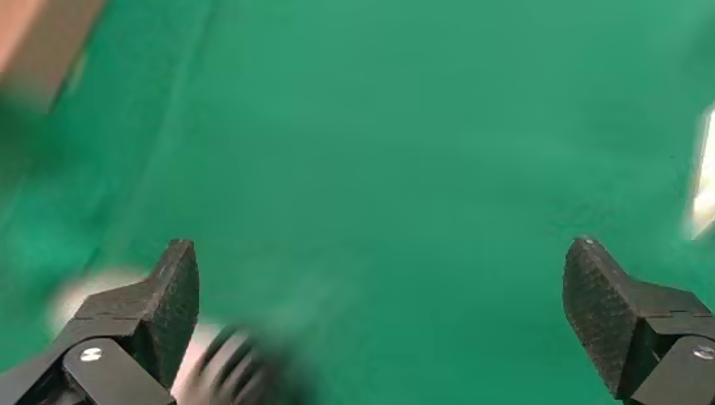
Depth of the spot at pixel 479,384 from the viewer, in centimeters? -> Close to 28.6 centimeters.
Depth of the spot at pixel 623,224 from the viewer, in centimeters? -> Close to 29.1 centimeters.
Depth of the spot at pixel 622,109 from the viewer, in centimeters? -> Close to 30.2 centimeters.
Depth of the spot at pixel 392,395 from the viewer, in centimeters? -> Close to 29.0 centimeters.
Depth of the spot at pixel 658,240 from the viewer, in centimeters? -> Close to 28.7 centimeters.
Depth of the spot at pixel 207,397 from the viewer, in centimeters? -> Close to 30.2 centimeters.
